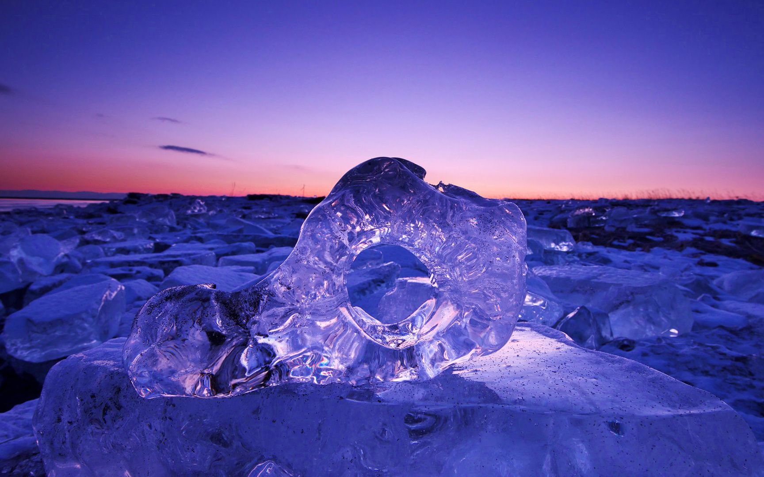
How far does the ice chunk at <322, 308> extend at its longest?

approximately 35.0 centimeters

